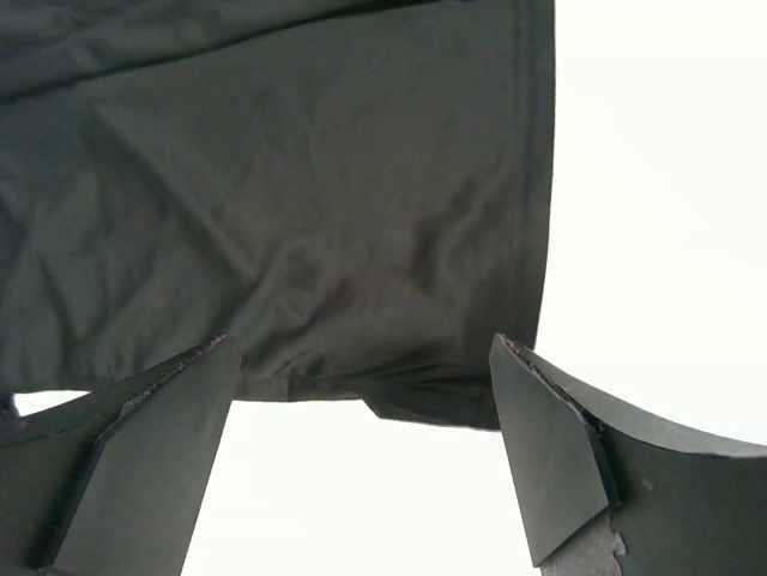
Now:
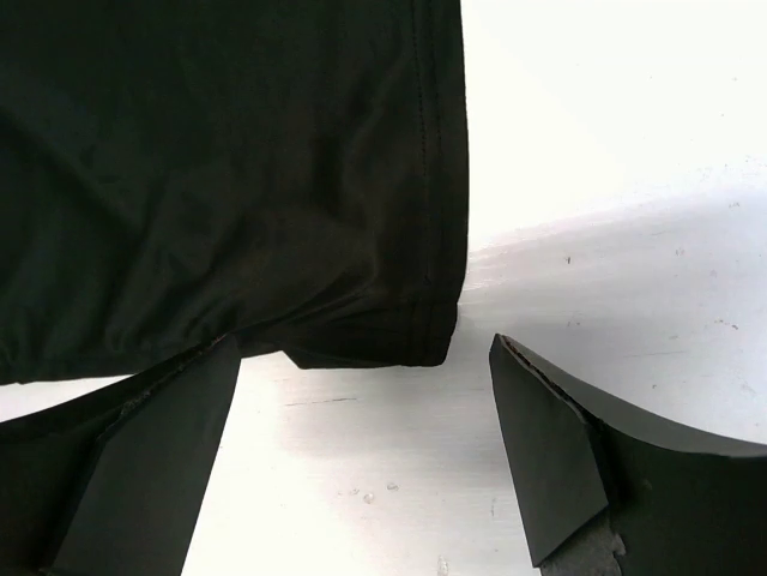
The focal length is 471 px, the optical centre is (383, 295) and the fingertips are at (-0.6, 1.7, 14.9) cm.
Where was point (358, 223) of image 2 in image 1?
[447, 303]
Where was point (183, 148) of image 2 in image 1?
[301, 217]
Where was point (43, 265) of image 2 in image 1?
[159, 295]
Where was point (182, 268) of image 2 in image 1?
[285, 317]
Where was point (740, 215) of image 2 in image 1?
out of view
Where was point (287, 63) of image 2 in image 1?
[402, 160]
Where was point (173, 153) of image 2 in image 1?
[291, 219]
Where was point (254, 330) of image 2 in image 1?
[340, 379]
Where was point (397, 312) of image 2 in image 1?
[471, 381]
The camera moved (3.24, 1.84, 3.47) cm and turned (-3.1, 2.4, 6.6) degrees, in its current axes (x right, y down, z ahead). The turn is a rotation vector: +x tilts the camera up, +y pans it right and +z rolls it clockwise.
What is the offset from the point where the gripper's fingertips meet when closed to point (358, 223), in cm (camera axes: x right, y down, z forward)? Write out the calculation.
In image 1: (447, 303)
Lens distortion: small
With the camera's turn undone = (447, 303) rotated by (3.1, -2.4, -6.6) degrees = (426, 271)
Shift in x = 426 − 358 = 68 px
Pixels from centre = 426 − 383 = 43 px
Depth = (focal length × move right − pixels from centre × move ahead) ÷ shift = (471 × 3.24 − 43 × 3.47) ÷ 68 = (1526.04 − 149.21) ÷ 68 = 1376.83 ÷ 68 = 20.2 cm
Right of the camera = (x − centre x) × depth ÷ focal length = (358 − 383) × 20.2 ÷ 471 = -1.1 cm
Down from the camera = (y − centre y) × depth ÷ focal length = (223 − 295) × 20.2 ÷ 471 = -3.1 cm
Offset = (right, down, depth) − fingertips = (-1.1, -3.1, 20.2) − (-0.6, 1.7, 14.9) = (-0.5, -4.8, 5.3) cm
Is that point where the fingertips would close? no
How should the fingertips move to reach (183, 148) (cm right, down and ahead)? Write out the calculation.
In image 1: (301, 217)
Lens distortion: small
With the camera's turn undone = (301, 217) rotated by (3.1, -2.4, -6.6) degrees = (270, 201)
Shift in x = 270 − 183 = 87 px
Pixels from centre = 270 − 383 = -113 px
Depth = (focal length × move right − pixels from centre × move ahead) ÷ shift = (471 × 3.24 − (-113) × 3.47) ÷ 87 = (1526.04 − (-392.11)) ÷ 87 = 1918.15 ÷ 87 = 22.0 cm
Right of the camera ≈ -9.5 cm
Down from the camera ≈ -7.0 cm
Offset = (right, down, depth) − fingertips = (-9.5, -7.0, 22.0) − (-0.6, 1.7, 14.9) = (-8.9, -8.7, 7.1) cm
Is that point where the fingertips would close? no
